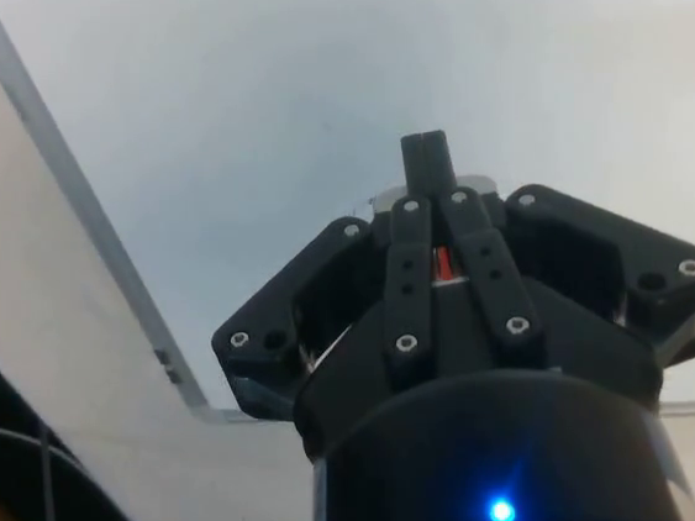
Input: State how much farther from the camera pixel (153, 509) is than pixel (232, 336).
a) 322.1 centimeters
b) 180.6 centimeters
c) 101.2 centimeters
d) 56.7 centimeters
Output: d)
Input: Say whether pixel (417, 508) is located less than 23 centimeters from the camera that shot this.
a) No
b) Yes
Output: b)
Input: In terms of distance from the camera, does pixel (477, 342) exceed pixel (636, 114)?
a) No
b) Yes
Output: a)
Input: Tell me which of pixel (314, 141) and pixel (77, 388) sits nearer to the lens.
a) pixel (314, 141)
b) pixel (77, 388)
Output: a)
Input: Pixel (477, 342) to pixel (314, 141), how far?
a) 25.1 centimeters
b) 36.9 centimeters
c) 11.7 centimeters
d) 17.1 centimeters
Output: a)
